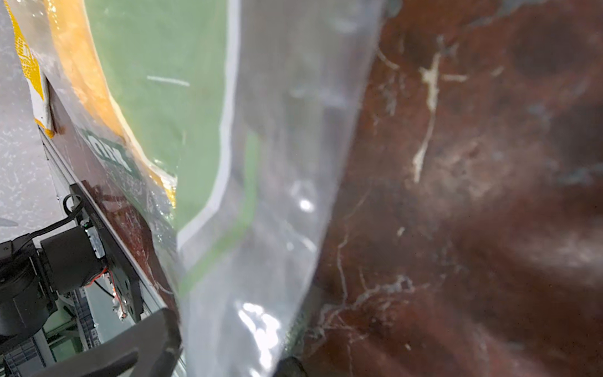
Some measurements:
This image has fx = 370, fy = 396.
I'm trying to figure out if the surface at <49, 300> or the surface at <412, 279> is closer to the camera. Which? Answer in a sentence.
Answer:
Pretty sure it's the surface at <412, 279>.
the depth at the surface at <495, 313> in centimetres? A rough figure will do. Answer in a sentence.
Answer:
It's 10cm away.
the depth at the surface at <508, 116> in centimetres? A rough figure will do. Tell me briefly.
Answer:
Roughly 8cm from the viewpoint.
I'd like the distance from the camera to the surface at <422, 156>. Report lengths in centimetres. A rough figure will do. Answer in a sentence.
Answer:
It's about 10cm away.
